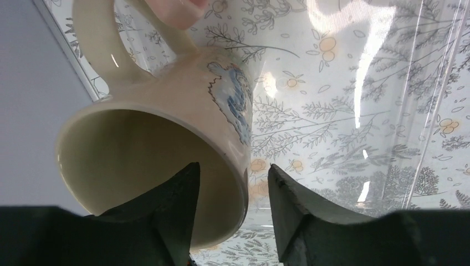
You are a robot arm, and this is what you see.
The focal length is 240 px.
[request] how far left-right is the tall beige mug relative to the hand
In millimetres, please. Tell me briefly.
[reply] Roughly 15 mm to the left for the tall beige mug.
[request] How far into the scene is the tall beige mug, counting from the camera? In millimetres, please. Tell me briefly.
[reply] It's 90 mm away.
